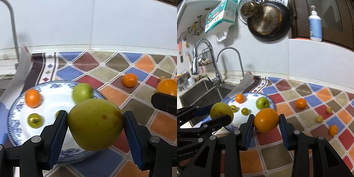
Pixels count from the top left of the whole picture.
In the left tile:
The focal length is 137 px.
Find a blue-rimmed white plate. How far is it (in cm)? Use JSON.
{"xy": [17, 117], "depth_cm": 24.0}
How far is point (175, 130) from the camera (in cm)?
25.3
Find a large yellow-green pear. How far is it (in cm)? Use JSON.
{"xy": [96, 124], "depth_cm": 9.9}
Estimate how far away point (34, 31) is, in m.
0.392
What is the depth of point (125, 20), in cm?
42.6
